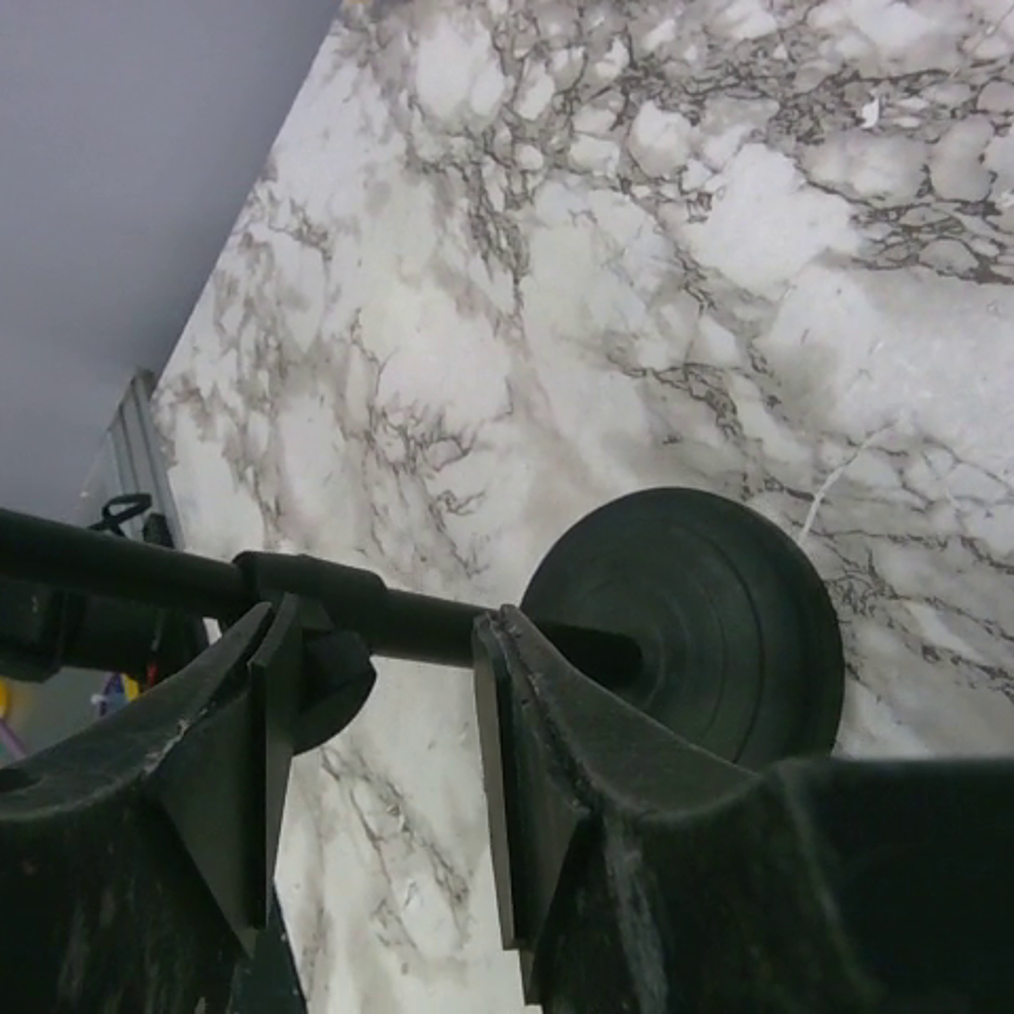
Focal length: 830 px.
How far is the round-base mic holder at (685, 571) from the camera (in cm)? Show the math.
Physical size ≈ 9.5 cm
Edges: (571, 528), (842, 704)
Size in the image = sqrt((842 - 571)^2 + (704 - 528)^2) = 323 px
Depth = focal length * physical size / size in the image = 830 * 9.5 / 323 = 24.4 cm
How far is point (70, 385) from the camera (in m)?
0.75
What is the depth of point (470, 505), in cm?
34.9
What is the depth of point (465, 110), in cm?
42.3
